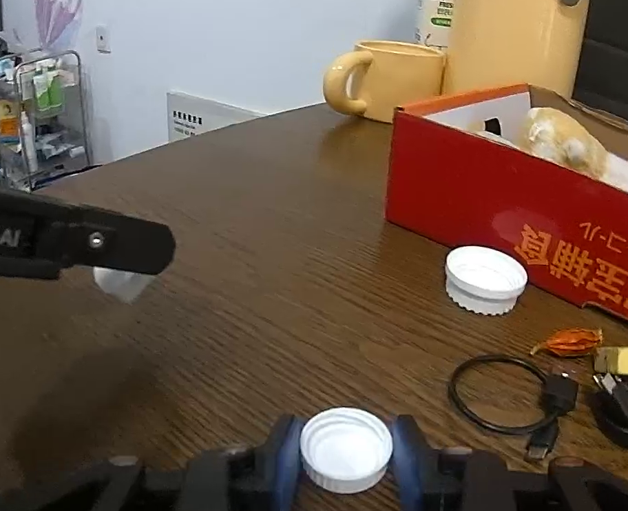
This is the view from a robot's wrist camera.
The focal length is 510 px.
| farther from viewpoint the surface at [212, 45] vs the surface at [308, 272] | the surface at [212, 45] |
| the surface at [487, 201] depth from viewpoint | 26 cm |
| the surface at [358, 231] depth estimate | 30 cm |
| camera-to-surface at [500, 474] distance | 8 cm |
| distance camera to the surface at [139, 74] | 134 cm |
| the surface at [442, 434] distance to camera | 17 cm |
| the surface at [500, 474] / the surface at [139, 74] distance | 148 cm |
